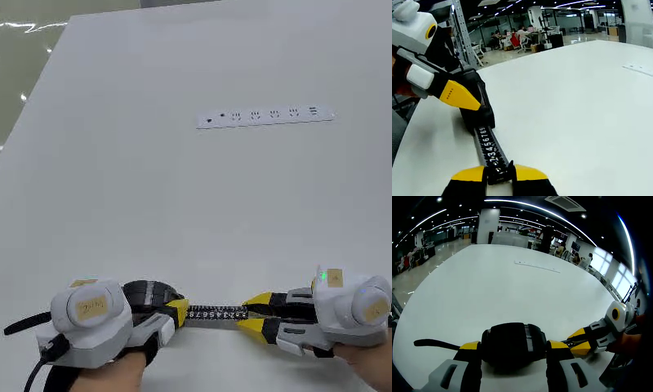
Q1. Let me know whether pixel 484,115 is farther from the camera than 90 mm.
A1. Yes.

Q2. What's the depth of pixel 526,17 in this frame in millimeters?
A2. 5582

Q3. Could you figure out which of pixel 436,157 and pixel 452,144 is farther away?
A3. pixel 452,144

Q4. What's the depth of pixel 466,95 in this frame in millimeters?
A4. 162

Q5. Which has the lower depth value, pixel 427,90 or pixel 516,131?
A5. pixel 427,90

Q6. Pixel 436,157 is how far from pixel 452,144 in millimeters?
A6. 32

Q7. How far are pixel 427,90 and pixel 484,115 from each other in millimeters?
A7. 84

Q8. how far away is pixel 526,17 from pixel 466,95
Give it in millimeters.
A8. 6515

